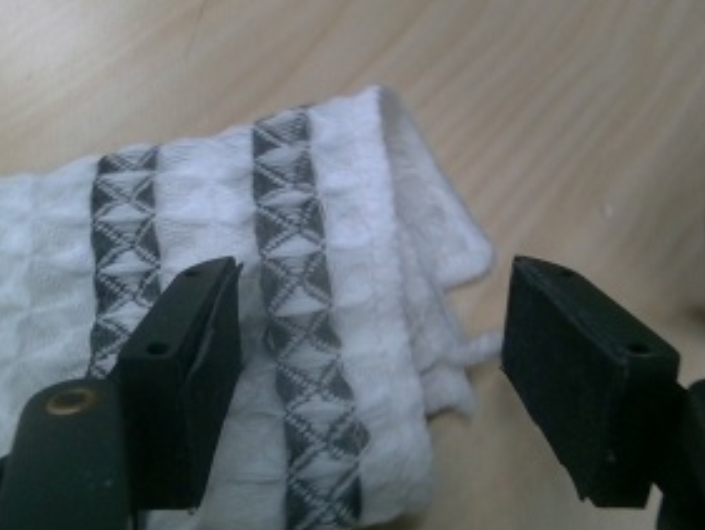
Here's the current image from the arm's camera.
> What is the depth value of the folded white cloth at (101, 290) in inches?
4.6in
> What's the distance from my viewpoint to pixel (377, 259) in inches?
4.7in
> Could you tell me how far apart the folded white cloth at (101, 290) and pixel (377, 259) really are in inches?
2.4in
> What's the length of the vector from pixel (312, 59) to pixel (74, 182) in inches?
2.8in
> distance from camera to pixel (312, 59) in inches?
6.0in
> Compute the depth of pixel (450, 209) in camera coordinates. [inches]
5.3in
